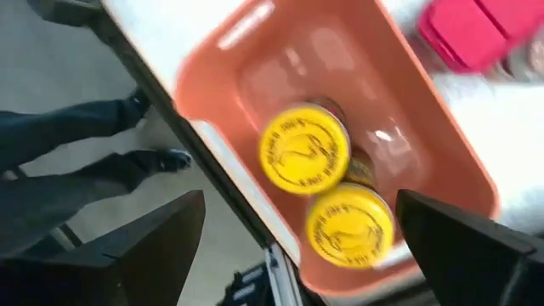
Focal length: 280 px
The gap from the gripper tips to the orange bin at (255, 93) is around 17.2 cm.
